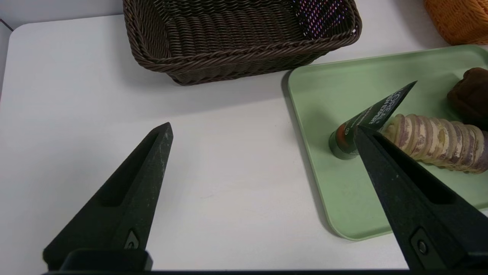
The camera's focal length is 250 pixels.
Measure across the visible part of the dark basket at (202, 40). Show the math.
Real span ≈ 27.7 cm
Edge pixels: (129, 42), (354, 42)
Span in the image = 354 - 129 = 225 px
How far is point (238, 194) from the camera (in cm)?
33.2
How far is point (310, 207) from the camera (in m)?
0.332
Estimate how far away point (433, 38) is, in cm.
45.4
